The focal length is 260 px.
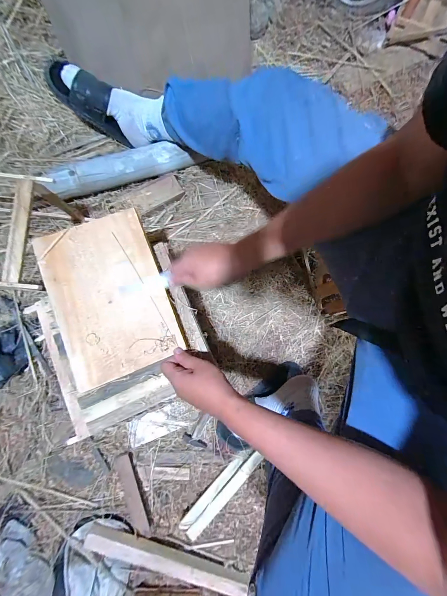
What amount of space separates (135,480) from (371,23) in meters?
1.62

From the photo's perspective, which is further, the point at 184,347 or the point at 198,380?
the point at 184,347

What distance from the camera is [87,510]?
64.4cm

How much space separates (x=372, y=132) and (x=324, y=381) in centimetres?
58.5

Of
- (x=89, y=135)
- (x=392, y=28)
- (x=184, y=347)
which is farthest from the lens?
(x=392, y=28)

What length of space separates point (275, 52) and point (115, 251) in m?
0.93

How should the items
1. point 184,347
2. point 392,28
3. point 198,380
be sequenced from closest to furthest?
1. point 198,380
2. point 184,347
3. point 392,28

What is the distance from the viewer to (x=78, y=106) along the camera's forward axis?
2.142ft

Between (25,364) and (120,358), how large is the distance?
42.2 cm

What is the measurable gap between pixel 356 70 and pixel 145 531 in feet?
4.90

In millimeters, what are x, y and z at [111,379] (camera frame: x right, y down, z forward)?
(-188, 137, 438)

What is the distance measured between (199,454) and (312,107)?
814 millimetres

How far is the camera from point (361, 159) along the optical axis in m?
0.33

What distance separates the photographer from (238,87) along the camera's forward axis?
1.529 ft

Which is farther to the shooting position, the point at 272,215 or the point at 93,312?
the point at 272,215

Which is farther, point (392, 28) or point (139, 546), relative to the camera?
point (392, 28)

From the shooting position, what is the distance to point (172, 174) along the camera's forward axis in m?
0.77

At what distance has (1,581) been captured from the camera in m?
0.60

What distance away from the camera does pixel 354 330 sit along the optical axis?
40.5 centimetres

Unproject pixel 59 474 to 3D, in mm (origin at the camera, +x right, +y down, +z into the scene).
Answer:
(-412, 445, 655)

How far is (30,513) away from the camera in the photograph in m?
0.64

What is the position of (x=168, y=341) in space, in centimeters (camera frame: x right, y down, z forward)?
(-9.5, 7.5, 45.1)

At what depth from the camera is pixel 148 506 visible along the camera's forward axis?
67.3 centimetres
